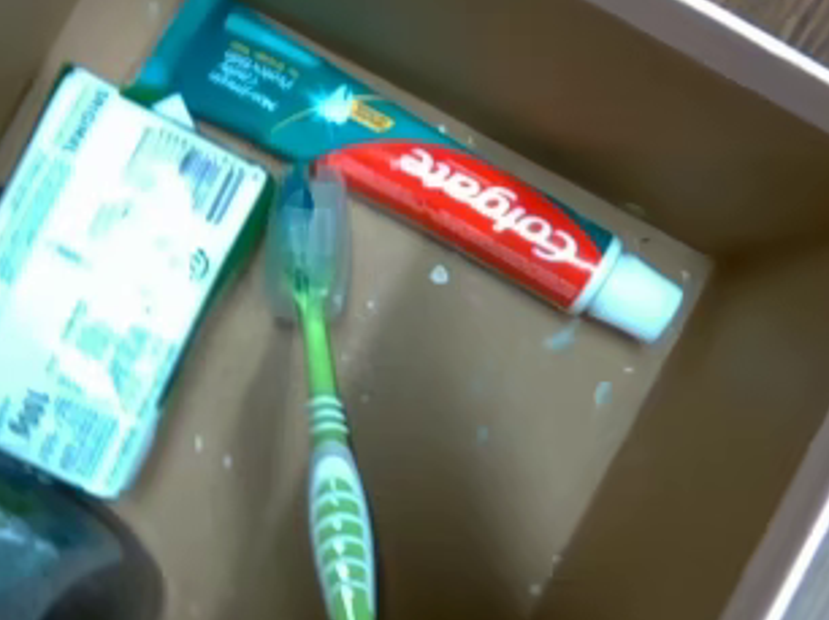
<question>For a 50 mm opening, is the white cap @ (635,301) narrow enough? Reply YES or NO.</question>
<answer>YES</answer>
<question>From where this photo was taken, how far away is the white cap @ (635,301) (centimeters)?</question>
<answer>21.9 cm</answer>
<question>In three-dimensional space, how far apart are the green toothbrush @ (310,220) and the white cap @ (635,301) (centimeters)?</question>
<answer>8.3 cm</answer>
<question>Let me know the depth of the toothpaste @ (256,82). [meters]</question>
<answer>0.217 m</answer>
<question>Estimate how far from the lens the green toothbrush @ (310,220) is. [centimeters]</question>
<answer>20.9 cm</answer>
